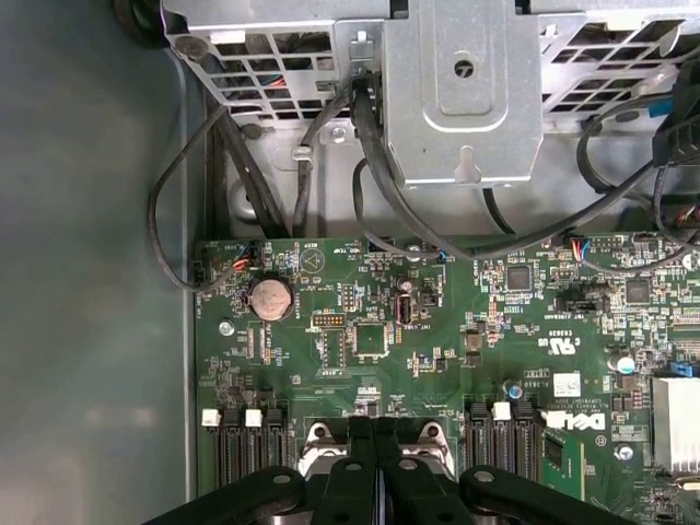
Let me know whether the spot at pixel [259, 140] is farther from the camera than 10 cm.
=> yes
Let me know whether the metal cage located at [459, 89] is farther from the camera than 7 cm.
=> yes
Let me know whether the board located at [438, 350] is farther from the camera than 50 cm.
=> no
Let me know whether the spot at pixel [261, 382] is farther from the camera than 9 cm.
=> yes
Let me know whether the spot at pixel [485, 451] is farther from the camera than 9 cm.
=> yes
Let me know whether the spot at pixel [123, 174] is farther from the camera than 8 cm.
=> yes
